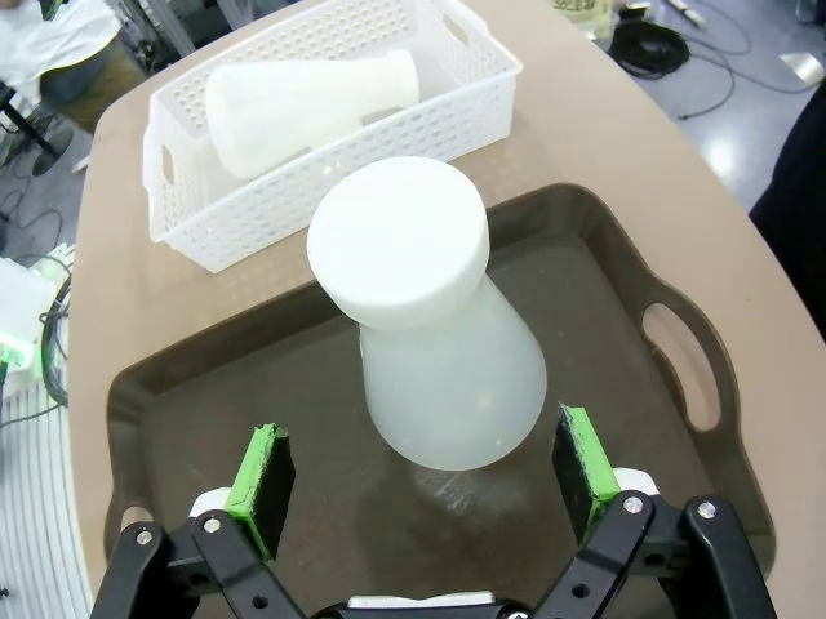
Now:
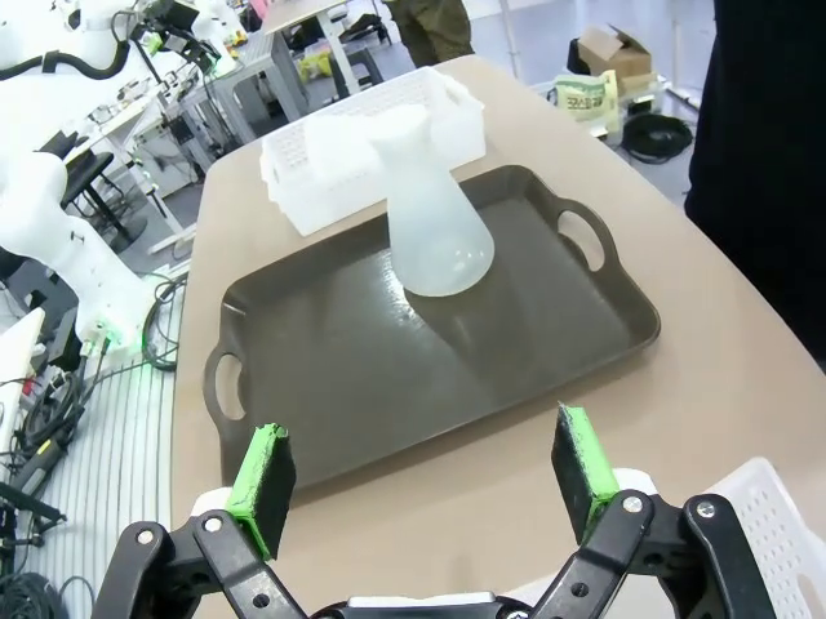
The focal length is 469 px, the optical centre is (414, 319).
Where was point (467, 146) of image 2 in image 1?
[485, 122]
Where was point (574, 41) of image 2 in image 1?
out of view
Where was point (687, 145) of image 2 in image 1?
[684, 62]
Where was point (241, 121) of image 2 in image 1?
[169, 16]
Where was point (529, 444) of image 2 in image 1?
out of view
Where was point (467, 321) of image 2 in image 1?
[497, 507]
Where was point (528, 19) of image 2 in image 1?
out of view
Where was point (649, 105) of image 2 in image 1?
[643, 12]
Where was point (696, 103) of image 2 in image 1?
[696, 19]
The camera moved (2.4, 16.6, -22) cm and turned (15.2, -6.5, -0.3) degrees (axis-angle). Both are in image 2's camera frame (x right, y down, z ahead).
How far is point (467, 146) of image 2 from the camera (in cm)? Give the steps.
In image 1: (485, 122)
Lens distortion: too large to triangulate
Estimated depth ≈ 56.9 cm
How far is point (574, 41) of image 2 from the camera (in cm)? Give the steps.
In image 1: out of view, so can't triangulate
Estimated depth ≈ 203.8 cm
